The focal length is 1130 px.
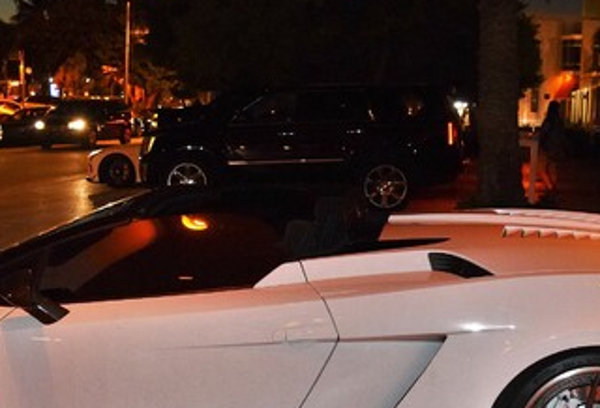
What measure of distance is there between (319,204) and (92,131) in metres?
33.4

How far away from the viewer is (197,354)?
4656 millimetres

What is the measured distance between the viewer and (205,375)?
465 centimetres

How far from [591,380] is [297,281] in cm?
125

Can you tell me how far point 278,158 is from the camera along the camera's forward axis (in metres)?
17.8

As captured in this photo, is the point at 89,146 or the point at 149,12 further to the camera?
the point at 149,12

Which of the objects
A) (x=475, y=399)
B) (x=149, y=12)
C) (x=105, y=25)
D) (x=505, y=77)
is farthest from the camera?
(x=105, y=25)

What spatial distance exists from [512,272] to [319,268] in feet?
2.62

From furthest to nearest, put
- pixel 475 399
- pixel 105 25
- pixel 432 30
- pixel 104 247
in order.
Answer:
pixel 105 25 > pixel 432 30 > pixel 104 247 > pixel 475 399

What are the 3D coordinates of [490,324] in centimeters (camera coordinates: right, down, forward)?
(75, 48, 448)

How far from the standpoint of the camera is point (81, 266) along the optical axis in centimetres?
736

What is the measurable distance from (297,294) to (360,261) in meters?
0.32

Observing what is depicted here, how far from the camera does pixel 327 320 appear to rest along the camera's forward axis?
4.57m

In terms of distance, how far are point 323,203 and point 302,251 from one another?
0.43m

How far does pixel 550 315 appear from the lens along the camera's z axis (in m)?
4.47

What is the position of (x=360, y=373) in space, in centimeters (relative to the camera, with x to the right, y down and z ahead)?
(25, 68, 455)

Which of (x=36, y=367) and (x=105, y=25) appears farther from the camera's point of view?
(x=105, y=25)

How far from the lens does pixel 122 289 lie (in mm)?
5188

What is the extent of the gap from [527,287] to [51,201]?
15.1m

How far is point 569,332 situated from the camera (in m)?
4.44

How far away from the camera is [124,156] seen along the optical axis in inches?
821

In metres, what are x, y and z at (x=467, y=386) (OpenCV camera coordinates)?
(0.66, 0.72, 4.48)

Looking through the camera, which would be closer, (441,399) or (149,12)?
(441,399)
